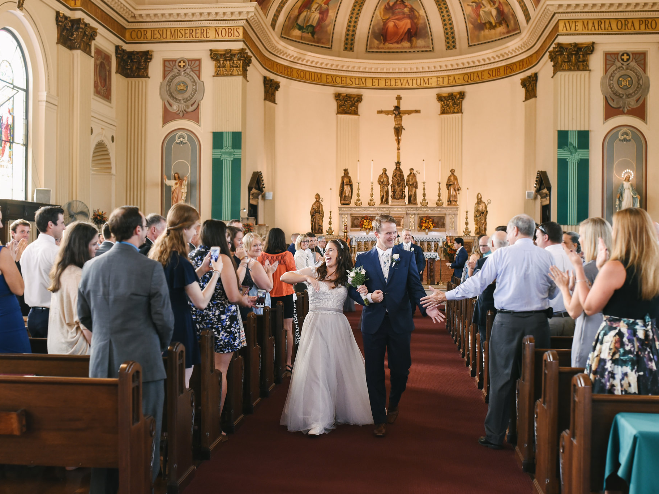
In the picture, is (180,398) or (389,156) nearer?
(180,398)

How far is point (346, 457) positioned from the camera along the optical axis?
15.1 ft

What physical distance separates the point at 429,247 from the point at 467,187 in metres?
3.10

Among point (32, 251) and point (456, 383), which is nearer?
point (32, 251)

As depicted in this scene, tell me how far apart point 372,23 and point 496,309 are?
17.3 meters

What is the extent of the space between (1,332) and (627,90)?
15.2 meters

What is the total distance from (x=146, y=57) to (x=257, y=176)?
4.23m

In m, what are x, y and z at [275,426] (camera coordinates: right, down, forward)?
(-0.49, 1.61, 5.41)

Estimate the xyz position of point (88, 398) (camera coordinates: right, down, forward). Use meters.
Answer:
(-1.28, 0.80, 3.21)

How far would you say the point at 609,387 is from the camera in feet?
10.9

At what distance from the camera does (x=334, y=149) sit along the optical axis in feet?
67.2

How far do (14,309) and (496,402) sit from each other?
3670mm

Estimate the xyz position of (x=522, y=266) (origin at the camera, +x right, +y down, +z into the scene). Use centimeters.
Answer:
(148, 15, 456)

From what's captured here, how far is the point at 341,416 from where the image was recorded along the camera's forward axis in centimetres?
539

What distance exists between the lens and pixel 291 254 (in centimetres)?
711

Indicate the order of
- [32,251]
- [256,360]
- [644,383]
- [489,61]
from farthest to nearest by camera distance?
1. [489,61]
2. [256,360]
3. [32,251]
4. [644,383]

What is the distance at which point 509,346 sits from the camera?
182 inches

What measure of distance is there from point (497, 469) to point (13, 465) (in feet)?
11.6

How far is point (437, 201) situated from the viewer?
782 inches

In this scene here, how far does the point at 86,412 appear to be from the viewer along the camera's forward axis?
322 centimetres

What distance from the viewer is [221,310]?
4.78 meters

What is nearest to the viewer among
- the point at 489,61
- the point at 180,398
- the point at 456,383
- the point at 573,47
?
the point at 180,398
